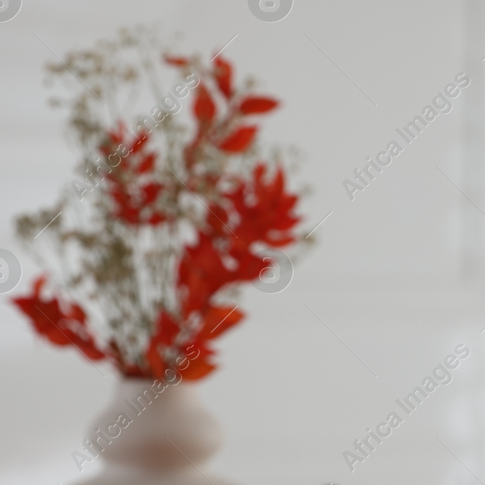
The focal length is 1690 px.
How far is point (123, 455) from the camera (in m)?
0.828
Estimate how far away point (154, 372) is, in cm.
83.8
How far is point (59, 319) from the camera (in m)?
0.840
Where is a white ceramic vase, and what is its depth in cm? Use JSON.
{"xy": [153, 446], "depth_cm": 82.7}
